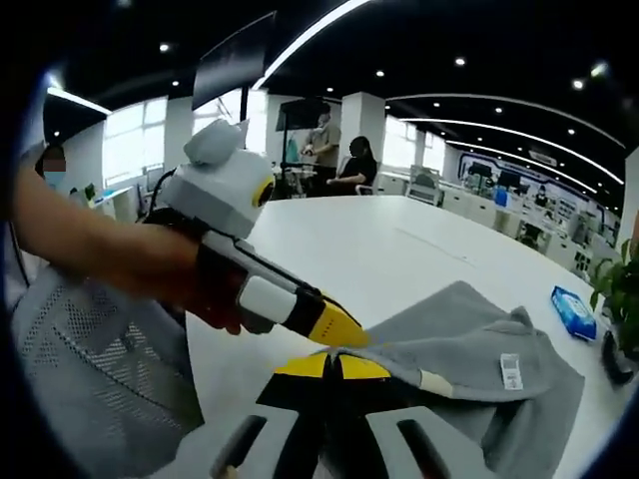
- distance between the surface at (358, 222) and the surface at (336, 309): 52.4 cm
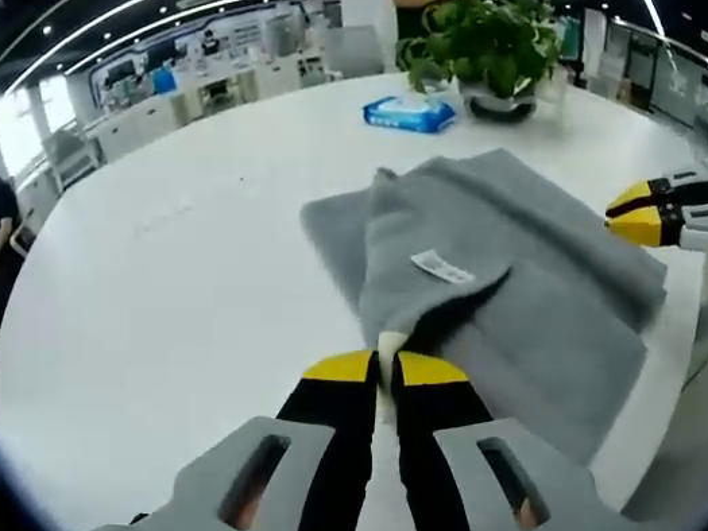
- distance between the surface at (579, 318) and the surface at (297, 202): 33.3 cm
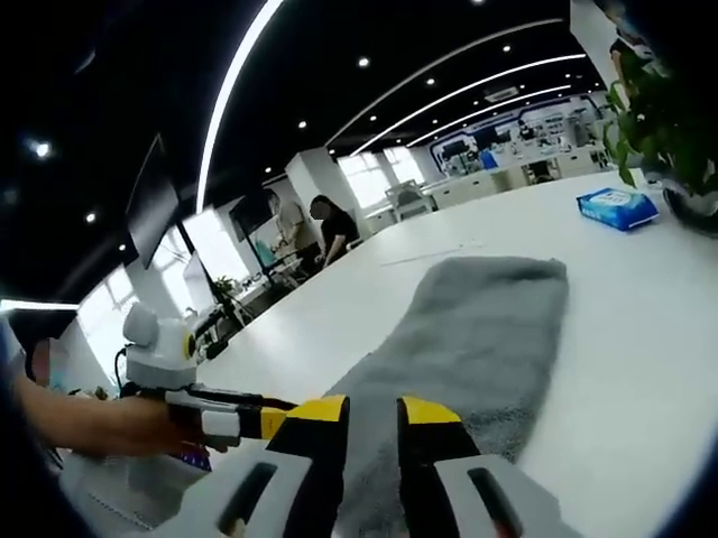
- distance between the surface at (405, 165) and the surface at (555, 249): 583.0 cm
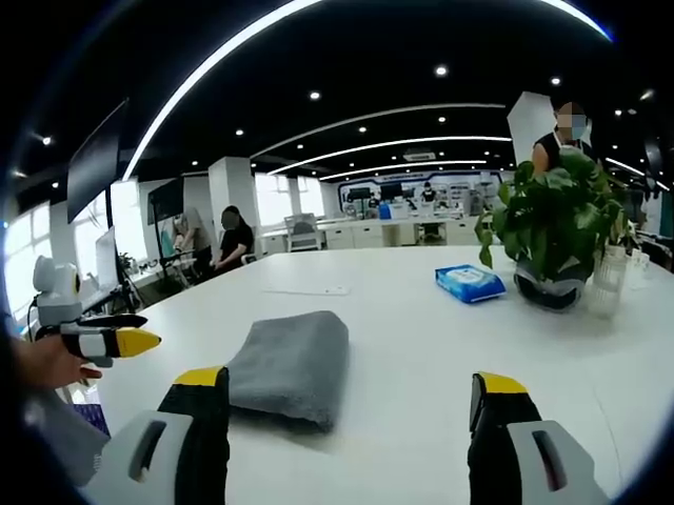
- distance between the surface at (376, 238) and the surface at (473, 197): 175.3 cm
